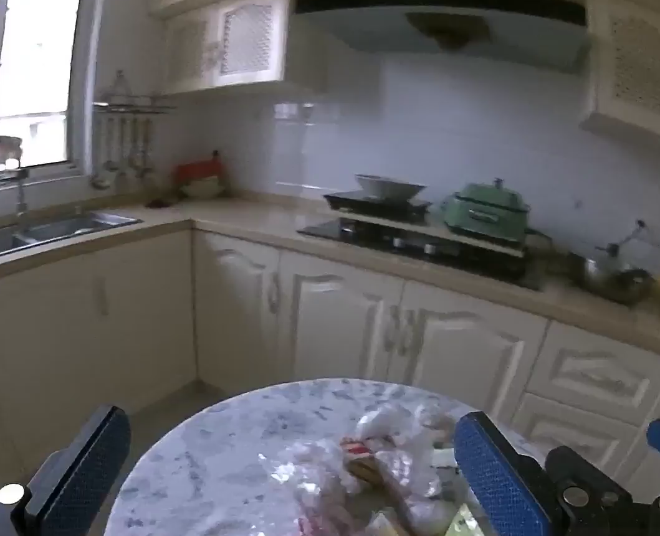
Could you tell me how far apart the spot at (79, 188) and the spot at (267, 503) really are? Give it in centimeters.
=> They're about 157.2 cm apart.
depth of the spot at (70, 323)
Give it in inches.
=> Estimated at 38.5 in.
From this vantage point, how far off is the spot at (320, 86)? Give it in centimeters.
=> I'd estimate 160.0 cm.
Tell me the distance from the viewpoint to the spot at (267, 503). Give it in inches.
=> I'd say 14.5 in.
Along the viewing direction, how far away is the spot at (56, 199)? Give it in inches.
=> 52.4 in.
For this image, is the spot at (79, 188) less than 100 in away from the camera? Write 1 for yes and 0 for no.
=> 1
